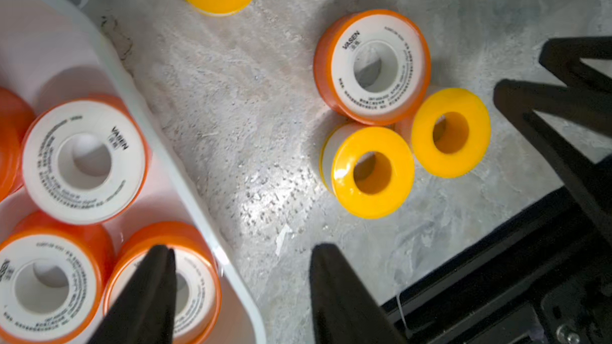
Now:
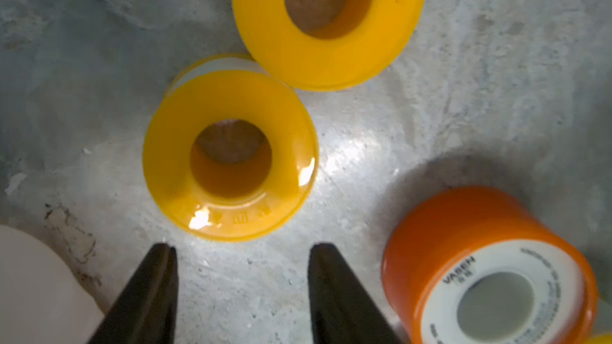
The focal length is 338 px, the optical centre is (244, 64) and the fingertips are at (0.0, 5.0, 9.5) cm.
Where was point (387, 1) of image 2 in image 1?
out of view
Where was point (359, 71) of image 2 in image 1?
out of view
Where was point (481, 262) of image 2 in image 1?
[363, 35]
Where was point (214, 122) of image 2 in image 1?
out of view
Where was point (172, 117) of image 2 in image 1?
out of view
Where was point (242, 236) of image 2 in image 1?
[226, 9]
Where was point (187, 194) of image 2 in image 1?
out of view
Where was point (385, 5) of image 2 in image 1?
out of view
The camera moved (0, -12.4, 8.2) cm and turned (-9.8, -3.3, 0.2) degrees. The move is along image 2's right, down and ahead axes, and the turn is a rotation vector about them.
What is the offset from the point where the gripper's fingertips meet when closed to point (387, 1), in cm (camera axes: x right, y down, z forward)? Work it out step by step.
In image 1: out of view, so can't triangulate
Estimated depth ≈ 10.4 cm
Right of the camera = (x - centre x) · depth / focal length = (387 - 244) · 10.4 / 338 = 4.4 cm
Down from the camera = (y - centre y) · depth / focal length = (1 - 64) · 10.4 / 338 = -1.9 cm
From the fingertips = (right, down, depth) - fingertips = (4.4, -1.9, 10.4) - (0.0, 5.0, 9.5) = (4.4, -6.9, 0.9) cm
Is that point where the fingertips would close? no
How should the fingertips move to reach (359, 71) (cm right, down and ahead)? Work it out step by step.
In image 1: out of view, so can't triangulate
Estimated depth ≈ 10.9 cm
Right of the camera = (x - centre x) · depth / focal length = (359 - 244) · 10.9 / 338 = 3.7 cm
Down from the camera = (y - centre y) · depth / focal length = (71 - 64) · 10.9 / 338 = 0.2 cm
From the fingertips = (right, down, depth) - fingertips = (3.7, 0.2, 10.9) - (0.0, 5.0, 9.5) = (3.7, -4.8, 1.4) cm
Is that point where the fingertips would close? no
